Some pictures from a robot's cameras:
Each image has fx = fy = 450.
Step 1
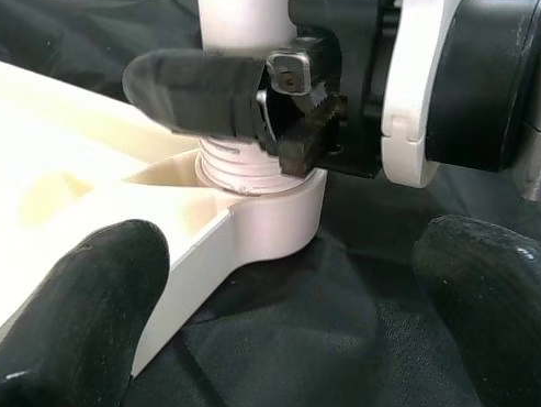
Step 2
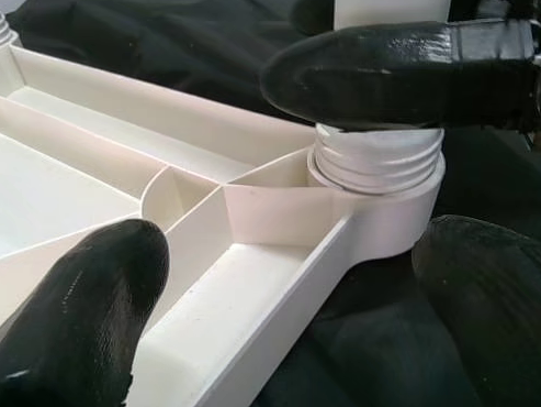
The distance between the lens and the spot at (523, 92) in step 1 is 11.3 cm.
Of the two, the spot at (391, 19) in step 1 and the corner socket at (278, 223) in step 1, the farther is the corner socket at (278, 223) in step 1.
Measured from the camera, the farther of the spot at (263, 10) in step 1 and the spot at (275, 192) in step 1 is the spot at (275, 192) in step 1.
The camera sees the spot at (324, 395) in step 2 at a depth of 15.2 cm.
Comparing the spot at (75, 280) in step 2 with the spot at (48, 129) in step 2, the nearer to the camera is the spot at (75, 280) in step 2.
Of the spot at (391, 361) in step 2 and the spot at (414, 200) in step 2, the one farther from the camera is the spot at (414, 200) in step 2.
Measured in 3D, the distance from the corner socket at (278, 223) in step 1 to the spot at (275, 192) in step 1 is 1.4 cm.
